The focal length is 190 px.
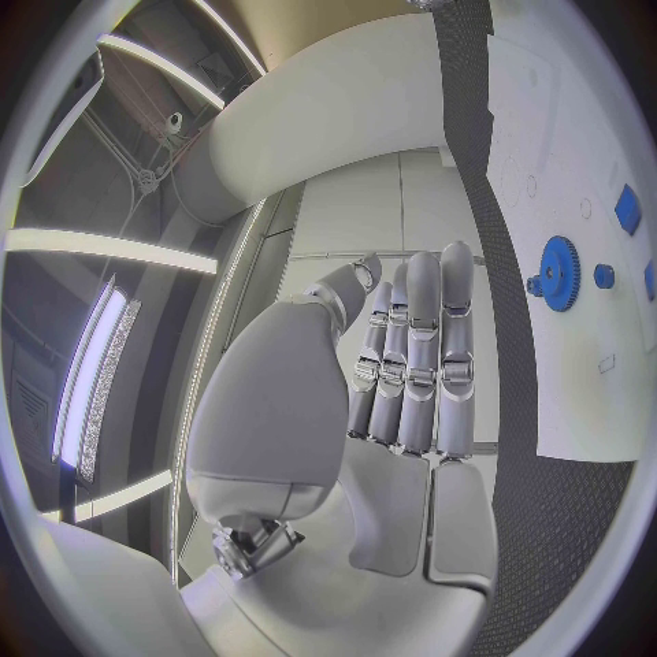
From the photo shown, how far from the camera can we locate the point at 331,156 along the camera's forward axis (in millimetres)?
911

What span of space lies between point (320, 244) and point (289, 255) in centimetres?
21.5

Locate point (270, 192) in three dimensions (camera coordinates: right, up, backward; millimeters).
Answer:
(-436, 779, -1139)

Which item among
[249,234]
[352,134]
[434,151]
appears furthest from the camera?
[249,234]

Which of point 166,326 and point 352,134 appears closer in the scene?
point 352,134

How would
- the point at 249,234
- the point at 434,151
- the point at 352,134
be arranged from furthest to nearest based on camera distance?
the point at 249,234 > the point at 434,151 > the point at 352,134

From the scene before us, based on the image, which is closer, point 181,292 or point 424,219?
point 424,219

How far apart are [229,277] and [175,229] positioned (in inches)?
26.26

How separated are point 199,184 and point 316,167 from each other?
0.973 meters

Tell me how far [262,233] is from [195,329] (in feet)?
2.805

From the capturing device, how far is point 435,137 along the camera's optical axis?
71.9 cm

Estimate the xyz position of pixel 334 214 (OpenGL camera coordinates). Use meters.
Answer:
(0.015, 0.597, -1.111)

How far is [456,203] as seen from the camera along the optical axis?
87.6 cm

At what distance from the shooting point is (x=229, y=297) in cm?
131.3

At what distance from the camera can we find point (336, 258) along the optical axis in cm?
101.9

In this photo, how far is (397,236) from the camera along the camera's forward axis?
3.074ft

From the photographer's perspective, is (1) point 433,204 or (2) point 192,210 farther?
(2) point 192,210

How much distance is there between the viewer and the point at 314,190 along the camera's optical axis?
1.240 metres

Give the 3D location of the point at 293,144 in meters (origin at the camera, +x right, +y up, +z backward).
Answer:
(-0.227, 0.874, -0.877)

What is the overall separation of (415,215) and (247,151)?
109.8 cm

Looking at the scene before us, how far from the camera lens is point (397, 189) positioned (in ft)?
3.348

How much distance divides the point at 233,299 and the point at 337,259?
0.878m

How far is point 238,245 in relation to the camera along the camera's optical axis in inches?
50.57
